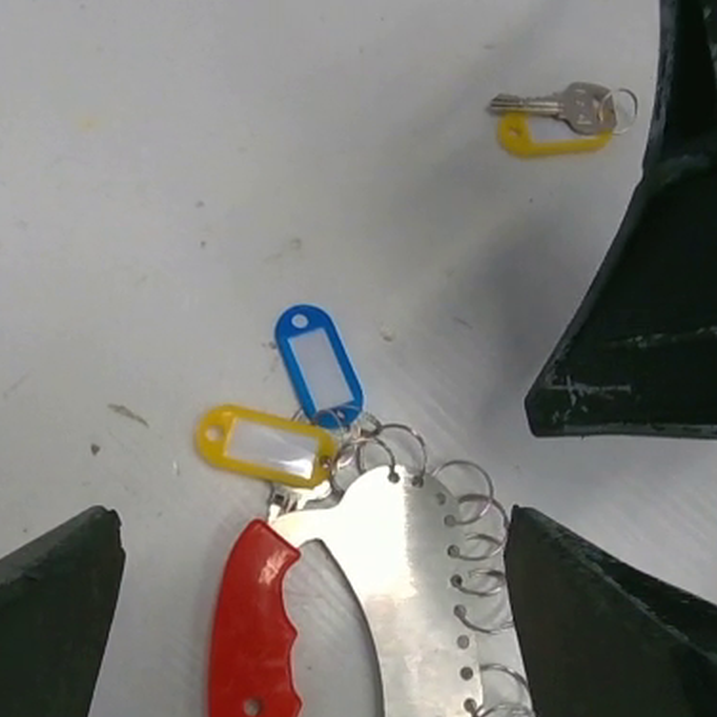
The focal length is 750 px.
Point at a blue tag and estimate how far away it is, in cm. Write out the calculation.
Position in the image: (321, 372)
Edge pixels: (293, 308), (344, 427)
Size in the image = sqrt((344 - 293)**2 + (427 - 308)**2) = 129 px
True size ~ 4.9 cm
Distance = focal length * true size / size in the image = 750 * 4.9 / 129 = 28.5 cm
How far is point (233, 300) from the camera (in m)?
0.28
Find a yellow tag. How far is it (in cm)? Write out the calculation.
Position in the image: (248, 443)
Edge pixels: (199, 429), (329, 463)
Size in the image = sqrt((329 - 199)**2 + (463 - 429)**2) = 134 px
True size ~ 4.7 cm
Distance = focal length * true size / size in the image = 750 * 4.7 / 134 = 26.3 cm
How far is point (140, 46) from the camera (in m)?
0.30
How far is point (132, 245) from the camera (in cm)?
27.8
